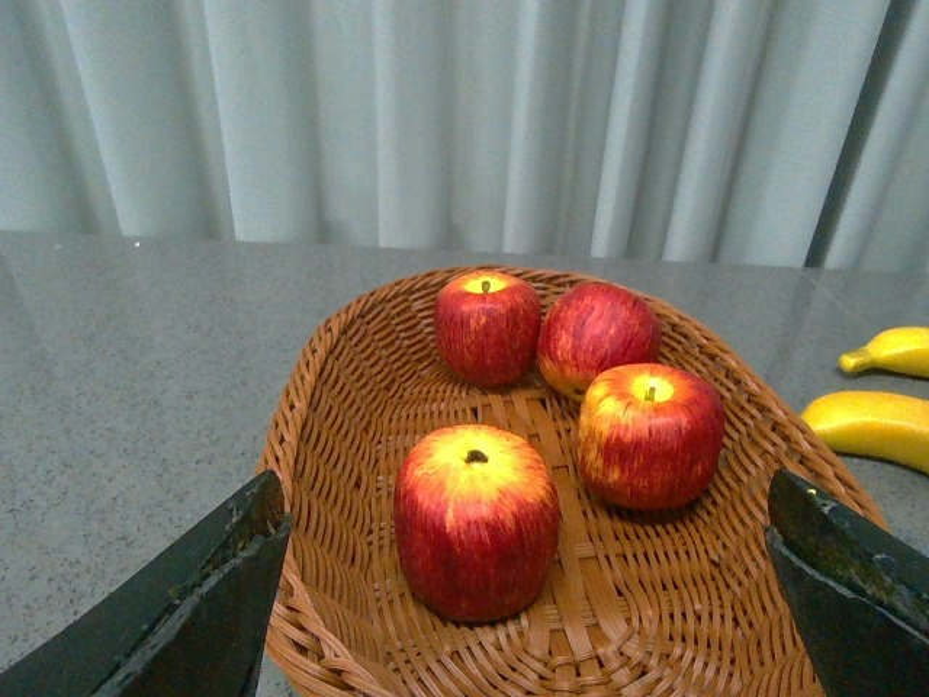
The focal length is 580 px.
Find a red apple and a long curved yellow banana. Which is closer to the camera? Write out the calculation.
Red apple: at (475, 497), depth ≈ 21.2 cm
Long curved yellow banana: at (868, 424), depth ≈ 34.2 cm
Comparison: 21.2 < 34.2
Closer: red apple
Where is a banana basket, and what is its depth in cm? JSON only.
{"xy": [659, 603], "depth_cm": 24.4}
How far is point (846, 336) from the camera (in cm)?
50.1
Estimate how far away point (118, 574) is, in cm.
26.5
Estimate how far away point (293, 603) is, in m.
0.174
